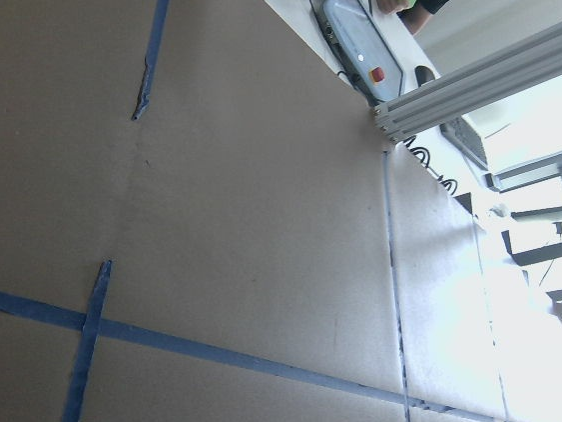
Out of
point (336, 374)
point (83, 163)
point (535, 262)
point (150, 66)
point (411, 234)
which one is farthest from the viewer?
point (535, 262)

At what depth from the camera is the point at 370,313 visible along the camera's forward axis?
0.517 m

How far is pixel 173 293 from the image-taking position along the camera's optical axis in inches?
12.22

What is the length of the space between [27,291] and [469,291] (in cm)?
75.2

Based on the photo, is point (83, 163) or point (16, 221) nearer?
point (16, 221)

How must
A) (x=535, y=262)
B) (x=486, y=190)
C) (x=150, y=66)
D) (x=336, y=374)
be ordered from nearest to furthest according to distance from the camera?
(x=150, y=66)
(x=336, y=374)
(x=535, y=262)
(x=486, y=190)

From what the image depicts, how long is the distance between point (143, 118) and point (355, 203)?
305 millimetres

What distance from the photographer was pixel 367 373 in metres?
0.477

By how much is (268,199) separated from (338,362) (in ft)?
0.553

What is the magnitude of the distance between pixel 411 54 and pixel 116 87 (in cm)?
116.3

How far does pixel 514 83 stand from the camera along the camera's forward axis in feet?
1.950

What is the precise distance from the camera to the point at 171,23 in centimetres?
39.1

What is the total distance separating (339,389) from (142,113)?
0.297 m

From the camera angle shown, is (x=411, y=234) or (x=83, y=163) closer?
(x=83, y=163)

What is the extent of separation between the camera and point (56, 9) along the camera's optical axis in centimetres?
30.3

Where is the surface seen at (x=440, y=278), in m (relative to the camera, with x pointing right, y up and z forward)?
(0.246, -0.104, 0.722)

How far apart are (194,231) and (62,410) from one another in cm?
14.6

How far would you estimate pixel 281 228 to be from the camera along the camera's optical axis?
43.0cm

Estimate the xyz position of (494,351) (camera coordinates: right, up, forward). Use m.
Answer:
(0.381, -0.251, 0.838)

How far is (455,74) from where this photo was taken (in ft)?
2.022

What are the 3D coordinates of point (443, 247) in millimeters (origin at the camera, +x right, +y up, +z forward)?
(270, -60, 777)

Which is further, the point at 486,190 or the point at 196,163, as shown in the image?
the point at 486,190

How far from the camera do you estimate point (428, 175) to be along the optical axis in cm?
82.4
